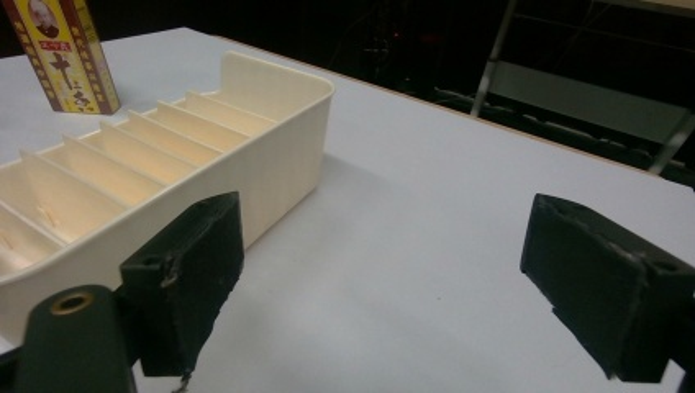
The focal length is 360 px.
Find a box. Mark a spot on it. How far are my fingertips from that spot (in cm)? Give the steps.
Where the fingertips would meet: at (375, 216), depth: about 11.2 cm
Box: at (64, 54), depth: about 34.1 cm
Forward = object depth - fingertip depth = 34.1 - 11.2 = 22.9 cm
Right of the fingertips: about -28.1 cm
Down from the fingertips: about -14.3 cm
Distance = sqrt(forward^2 + right^2 + down^2) = sqrt(22.9^2 + (-28.1)^2 + (-14.3)^2) = 39.0 cm
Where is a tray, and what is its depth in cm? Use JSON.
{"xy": [279, 156], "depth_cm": 22.9}
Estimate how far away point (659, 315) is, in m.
0.063
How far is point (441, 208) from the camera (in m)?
0.316
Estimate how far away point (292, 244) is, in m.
0.263
